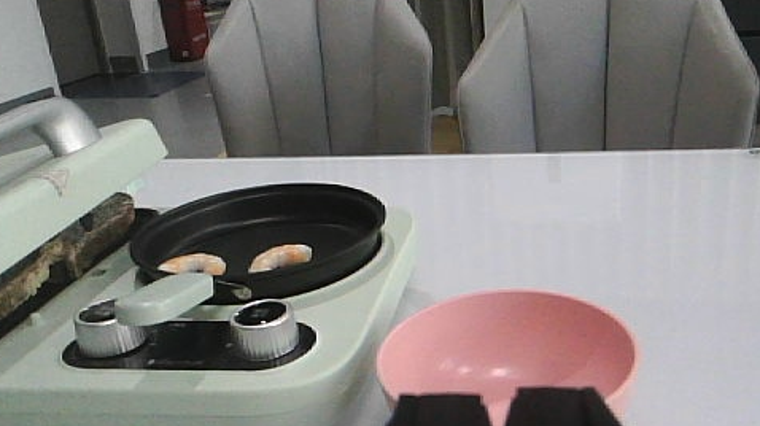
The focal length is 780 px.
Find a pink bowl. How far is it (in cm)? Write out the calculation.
Location: (507, 347)
Edges: (384, 392), (630, 332)
Apparent size = √((630 - 384)² + (392 - 332)²) = 253 px
True size ≈ 12.9 cm
Depth = focal length × true size / apparent size = 780 × 12.9 / 253 = 39.8 cm
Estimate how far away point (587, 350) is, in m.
0.42
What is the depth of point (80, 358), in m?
0.41
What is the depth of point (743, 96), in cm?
118.2
